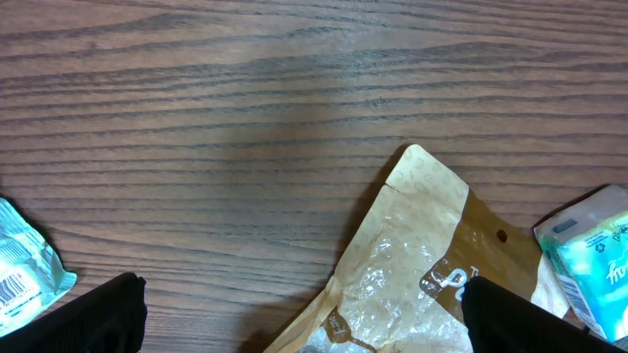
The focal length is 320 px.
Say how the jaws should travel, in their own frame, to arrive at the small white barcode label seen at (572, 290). Right: 15.0 centimeters / down: 6.5 centimeters / forward: 6.7 centimeters
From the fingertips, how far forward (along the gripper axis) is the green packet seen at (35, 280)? Approx. 6.3 centimeters
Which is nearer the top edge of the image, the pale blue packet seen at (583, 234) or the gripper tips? The pale blue packet seen at (583, 234)
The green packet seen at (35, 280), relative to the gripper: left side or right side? Left
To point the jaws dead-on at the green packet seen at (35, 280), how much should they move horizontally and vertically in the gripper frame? Left: 15.5 centimeters / down: 5.7 centimeters
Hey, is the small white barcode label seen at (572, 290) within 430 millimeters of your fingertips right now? Yes
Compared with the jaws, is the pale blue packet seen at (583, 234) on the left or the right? Right
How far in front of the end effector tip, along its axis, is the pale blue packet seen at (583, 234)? Approx. 6.6 centimeters
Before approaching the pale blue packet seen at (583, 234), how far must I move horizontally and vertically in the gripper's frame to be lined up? Right: 14.2 centimeters / down: 2.5 centimeters
